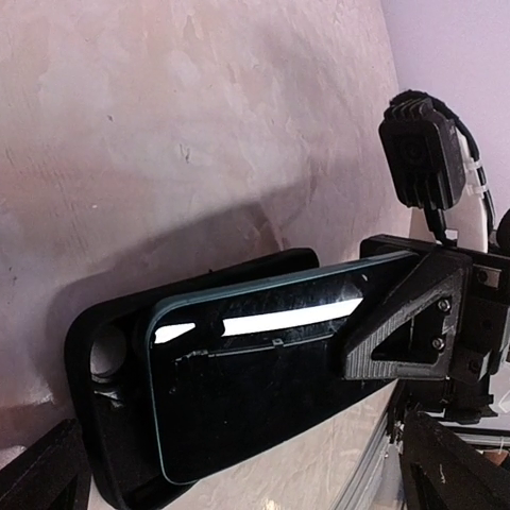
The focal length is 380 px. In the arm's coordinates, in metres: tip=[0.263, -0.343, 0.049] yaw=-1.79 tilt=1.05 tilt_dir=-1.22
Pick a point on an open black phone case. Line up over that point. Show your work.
Open black phone case: pixel (105, 414)
Spot straight below the gripper: (175, 420)
Offset right in the image ≈ -0.021 m
Offset up in the image ≈ 0.006 m
Image right, in the arm's axes = (cos(yaw), sin(yaw)) = (cos(-1.79), sin(-1.79)) = (-0.217, -0.976)
Image up, in the arm's axes = (-sin(yaw), cos(yaw)) = (0.976, -0.217)
Move = offset right * image right + offset up * image up = -0.021 * (-0.217, -0.976) + 0.006 * (0.976, -0.217) = (0.010, 0.019) m
Target = tip + move = (0.263, -0.343) + (0.010, 0.019) = (0.273, -0.324) m
Distance to move = sqrt(0.010^2 + 0.019^2) = 0.021 m
Lined up before the move (within 0.02 m)? 0.021 >= 0.02, so no
